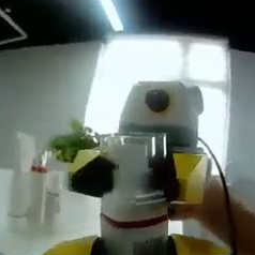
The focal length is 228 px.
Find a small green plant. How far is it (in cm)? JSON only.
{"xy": [72, 143], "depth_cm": 120.3}
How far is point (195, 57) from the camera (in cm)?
278.6
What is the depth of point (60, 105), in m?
2.84
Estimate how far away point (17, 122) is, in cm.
289.0
